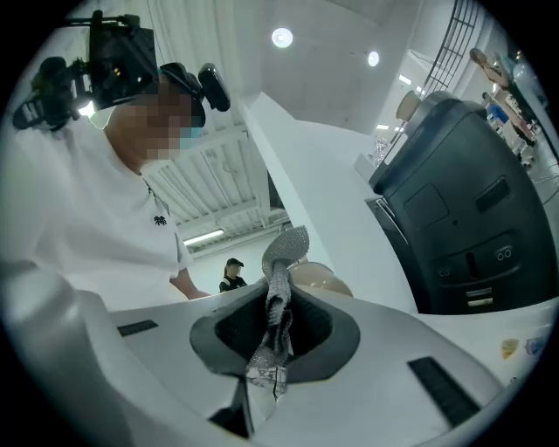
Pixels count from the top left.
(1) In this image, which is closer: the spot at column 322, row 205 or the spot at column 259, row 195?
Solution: spot at column 322, row 205
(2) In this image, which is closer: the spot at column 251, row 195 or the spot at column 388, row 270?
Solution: spot at column 388, row 270
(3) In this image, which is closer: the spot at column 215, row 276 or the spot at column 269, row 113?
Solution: spot at column 269, row 113
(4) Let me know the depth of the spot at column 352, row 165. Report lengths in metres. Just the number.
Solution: 1.77
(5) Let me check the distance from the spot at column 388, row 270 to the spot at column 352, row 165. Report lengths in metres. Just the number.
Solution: 1.92
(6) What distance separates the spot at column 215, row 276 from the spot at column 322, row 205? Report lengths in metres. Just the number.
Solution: 3.79
